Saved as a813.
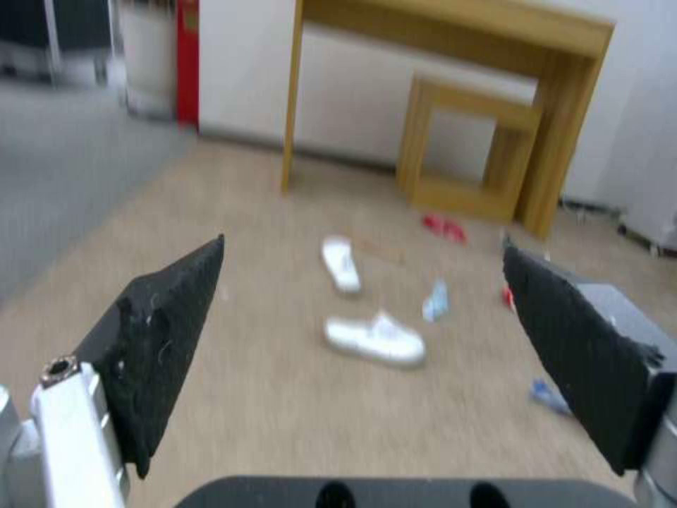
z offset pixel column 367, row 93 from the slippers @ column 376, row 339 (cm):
120
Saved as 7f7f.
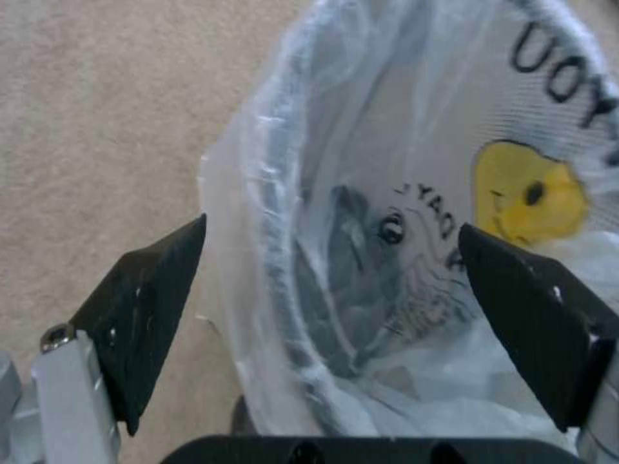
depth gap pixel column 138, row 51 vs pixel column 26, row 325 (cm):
8
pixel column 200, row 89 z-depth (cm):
40
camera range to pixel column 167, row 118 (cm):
39
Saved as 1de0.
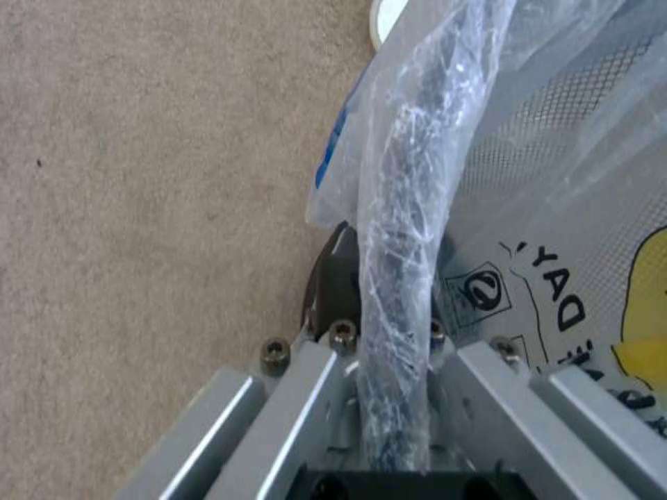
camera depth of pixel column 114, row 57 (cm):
34
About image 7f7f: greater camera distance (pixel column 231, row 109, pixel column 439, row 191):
pixel column 231, row 109
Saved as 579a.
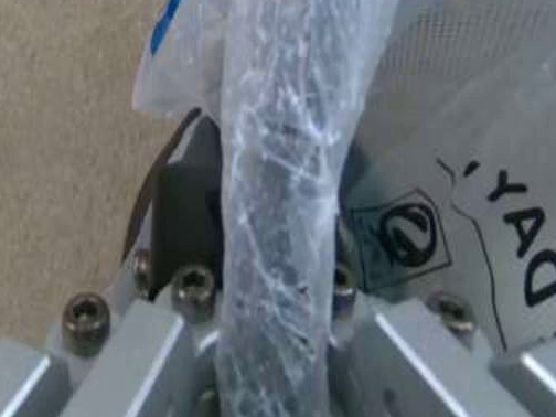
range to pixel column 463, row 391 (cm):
9
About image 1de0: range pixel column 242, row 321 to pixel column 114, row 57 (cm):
24
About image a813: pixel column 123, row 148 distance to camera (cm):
168
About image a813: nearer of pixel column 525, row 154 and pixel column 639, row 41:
pixel column 525, row 154
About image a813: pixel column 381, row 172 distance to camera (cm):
219
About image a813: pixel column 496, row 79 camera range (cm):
214
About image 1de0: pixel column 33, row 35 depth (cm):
32
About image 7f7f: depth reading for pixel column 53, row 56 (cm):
38
